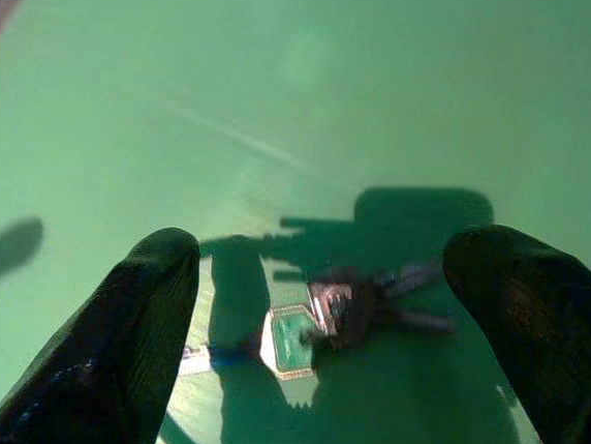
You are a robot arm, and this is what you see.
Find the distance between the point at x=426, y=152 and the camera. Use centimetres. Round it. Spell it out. thirteen centimetres
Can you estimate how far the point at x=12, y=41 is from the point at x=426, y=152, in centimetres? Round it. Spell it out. fourteen centimetres
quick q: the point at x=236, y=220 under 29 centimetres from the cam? yes
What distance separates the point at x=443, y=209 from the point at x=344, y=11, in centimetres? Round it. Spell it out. seven centimetres
